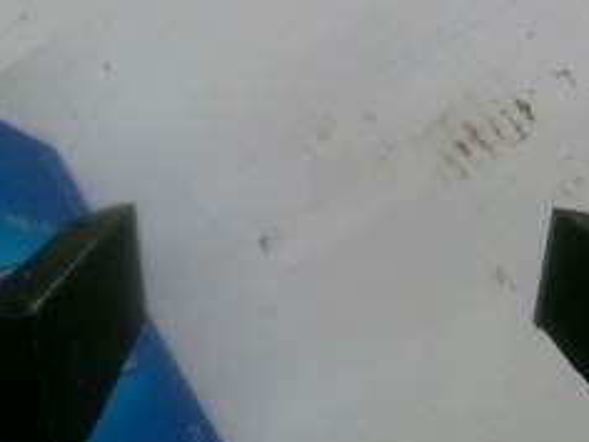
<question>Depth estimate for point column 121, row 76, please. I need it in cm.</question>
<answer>35.1 centimeters</answer>
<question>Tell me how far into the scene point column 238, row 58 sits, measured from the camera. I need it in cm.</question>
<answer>34.7 centimeters</answer>
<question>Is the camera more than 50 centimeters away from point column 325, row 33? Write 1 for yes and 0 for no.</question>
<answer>0</answer>
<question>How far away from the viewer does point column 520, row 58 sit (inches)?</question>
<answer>13.2 inches</answer>
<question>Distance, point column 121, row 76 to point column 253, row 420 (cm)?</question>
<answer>23.4 centimeters</answer>
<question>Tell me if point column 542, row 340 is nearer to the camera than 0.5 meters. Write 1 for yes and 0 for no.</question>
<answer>1</answer>
